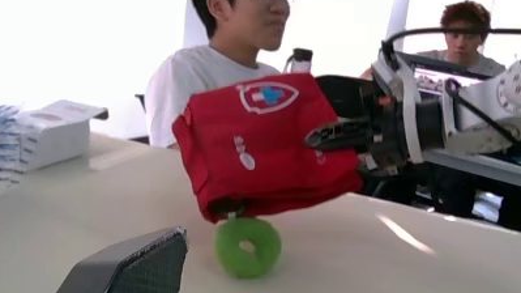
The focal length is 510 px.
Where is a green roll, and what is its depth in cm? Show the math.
Location: (247, 246)
Endpoints: (214, 247), (280, 247)
Size in pixels = 280 − 214 = 66 px
Real size ≈ 5.7 cm
Distance from the camera = focal length × real size ÷ size in pixels = 510 × 5.7 ÷ 66 = 44.0 cm
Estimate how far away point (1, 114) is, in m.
0.568
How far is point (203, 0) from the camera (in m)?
1.053
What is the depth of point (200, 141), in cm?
46.9
